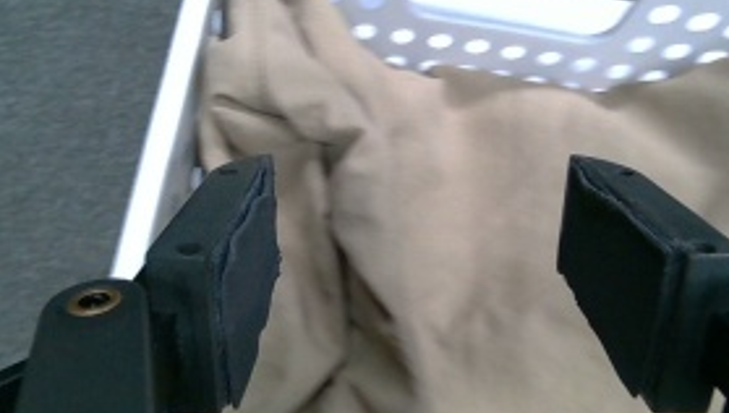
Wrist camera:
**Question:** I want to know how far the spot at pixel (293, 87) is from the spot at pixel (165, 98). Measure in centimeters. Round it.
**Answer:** 4

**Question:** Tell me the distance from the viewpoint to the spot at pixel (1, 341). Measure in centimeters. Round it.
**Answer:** 78

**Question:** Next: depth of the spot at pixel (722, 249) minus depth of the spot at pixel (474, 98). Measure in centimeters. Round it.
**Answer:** -16

